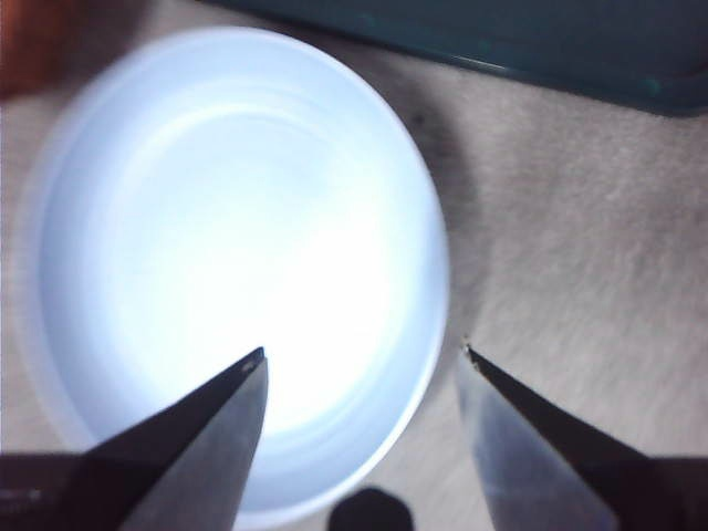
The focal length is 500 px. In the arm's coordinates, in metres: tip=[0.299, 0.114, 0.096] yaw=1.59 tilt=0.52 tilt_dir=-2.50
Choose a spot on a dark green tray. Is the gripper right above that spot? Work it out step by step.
Dark green tray: pixel (631, 52)
Spot straight below the gripper: (423, 348)
Gap right in the image ≈ 0.072 m
Gap up in the image ≈ 0.107 m
Image right, in the arm's axes = (cos(yaw), sin(yaw)) = (cos(1.59), sin(1.59)) = (-0.019, 1.000)
Image up, in the arm's axes = (-sin(yaw), cos(yaw)) = (-1.000, -0.019)
Move = gap right × image right + gap up × image up = 0.072 × (-0.019, 1.000) + 0.107 × (-1.000, -0.019) = (-0.108, 0.070) m
Goal = tip + move = (0.299, 0.114) + (-0.108, 0.070) = (0.191, 0.184) m
Length of the move = √((-0.108)² + 0.070²) = 0.129 m
Lined up (within 0.02 m)? 0.129 ≥ 0.02, so no
